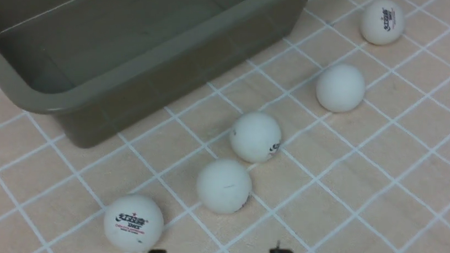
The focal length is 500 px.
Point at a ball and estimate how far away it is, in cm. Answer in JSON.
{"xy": [132, 216], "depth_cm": 31.4}
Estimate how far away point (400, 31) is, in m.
0.47
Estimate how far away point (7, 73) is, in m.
0.31
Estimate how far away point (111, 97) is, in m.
0.34
